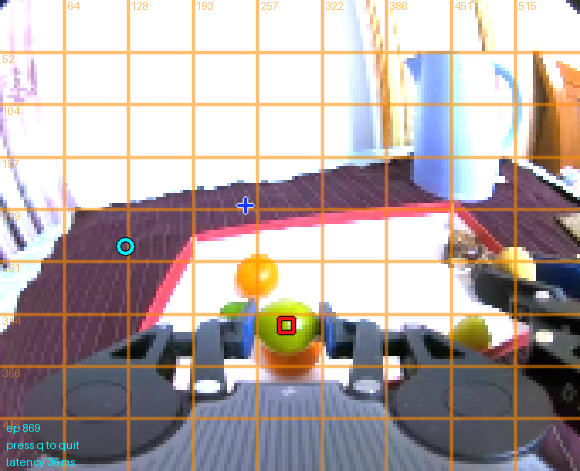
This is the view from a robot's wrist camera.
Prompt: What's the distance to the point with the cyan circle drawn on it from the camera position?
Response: 15.4 inches

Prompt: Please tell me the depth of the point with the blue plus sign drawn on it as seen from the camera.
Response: 17.1 inches

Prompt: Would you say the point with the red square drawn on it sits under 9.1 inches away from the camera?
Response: yes

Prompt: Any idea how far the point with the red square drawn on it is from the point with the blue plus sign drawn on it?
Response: 13.0 inches

